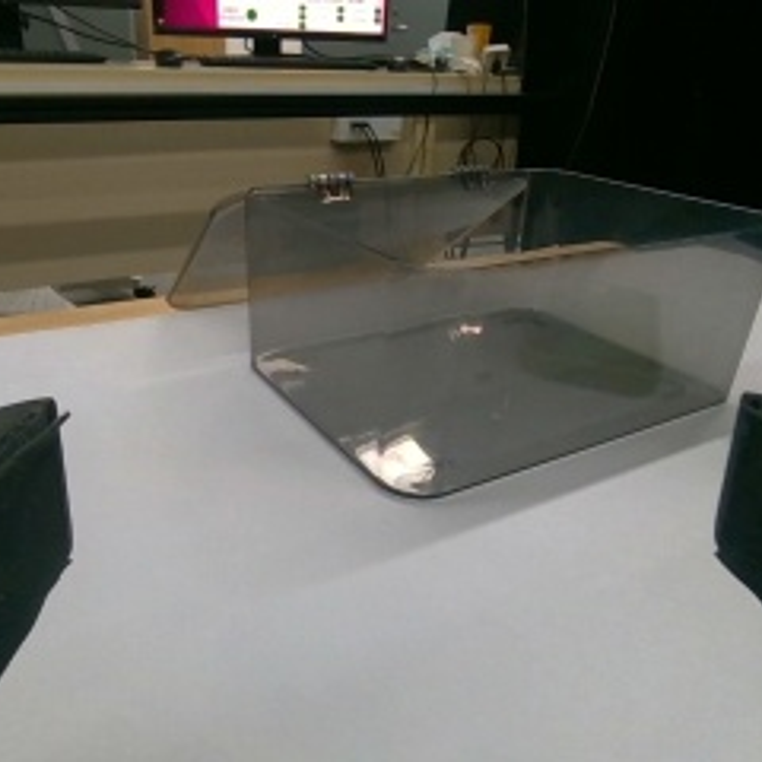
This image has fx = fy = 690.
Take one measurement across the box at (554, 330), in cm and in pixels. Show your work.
Physical size ~ 25.2 cm
Endpoints: (251, 338), (749, 325)
Apparent size = sqrt((749 - 251)**2 + (338 - 325)**2) = 498 px
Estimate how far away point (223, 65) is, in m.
1.590
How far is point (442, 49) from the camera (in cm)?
189.0
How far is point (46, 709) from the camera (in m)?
0.185
